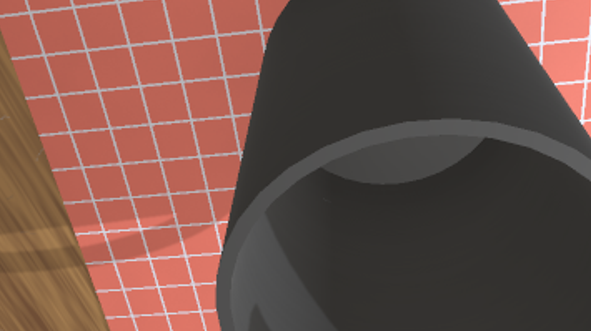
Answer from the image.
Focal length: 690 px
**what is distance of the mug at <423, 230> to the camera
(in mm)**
It's 223 mm away.

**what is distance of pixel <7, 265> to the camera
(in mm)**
It's 285 mm away.

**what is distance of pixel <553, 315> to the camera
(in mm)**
It's 164 mm away.

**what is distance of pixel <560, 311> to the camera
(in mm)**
It's 163 mm away.

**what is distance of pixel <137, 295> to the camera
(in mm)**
It's 288 mm away.

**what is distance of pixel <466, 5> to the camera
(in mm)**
It's 172 mm away.

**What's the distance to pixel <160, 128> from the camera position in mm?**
It's roughly 246 mm from the lens.

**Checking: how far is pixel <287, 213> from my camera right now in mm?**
I'd say 206 mm.

